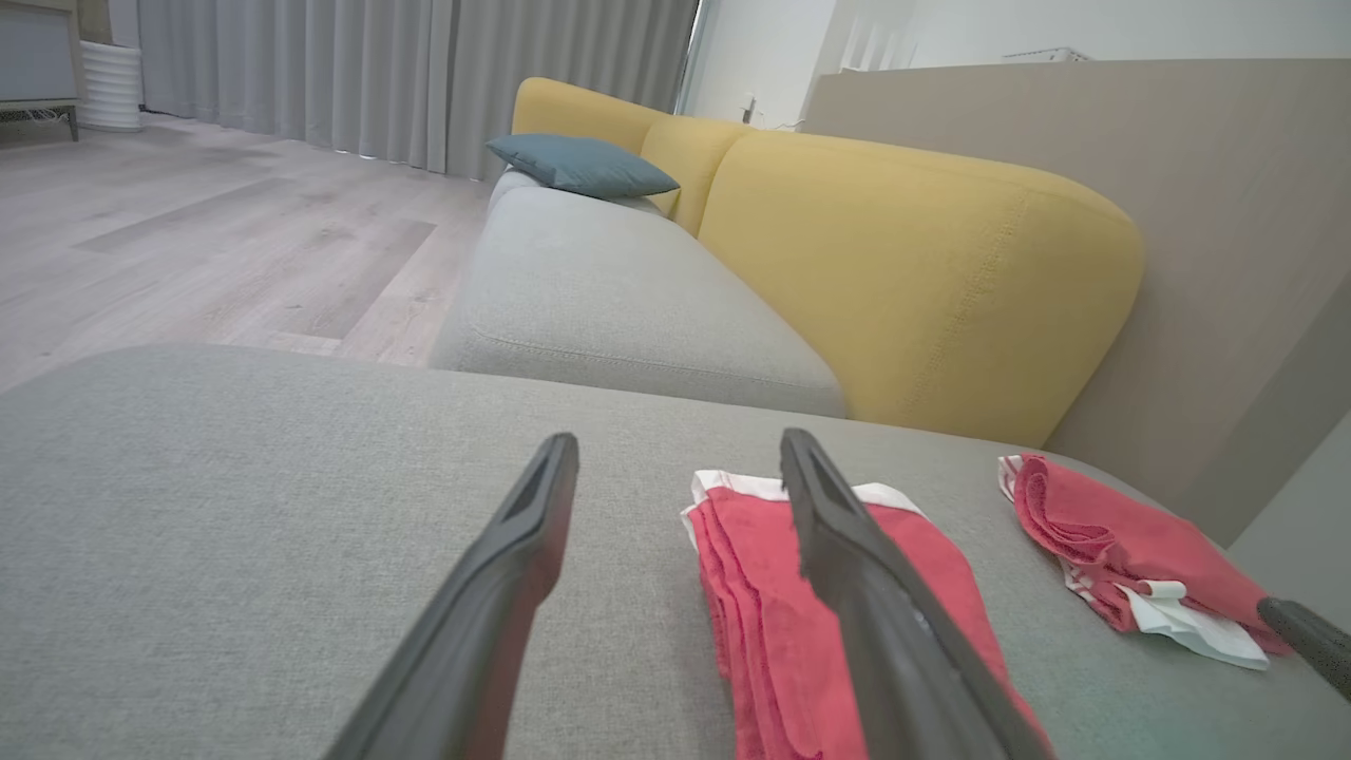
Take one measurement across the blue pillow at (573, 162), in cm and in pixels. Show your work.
Actual size ≈ 66.2 cm
Endpoints: (488, 143), (678, 187)
Apparent size = √((678 - 488)² + (187 - 143)²) = 195 px
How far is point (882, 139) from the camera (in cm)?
134.0
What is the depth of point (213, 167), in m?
2.129
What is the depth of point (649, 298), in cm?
75.0
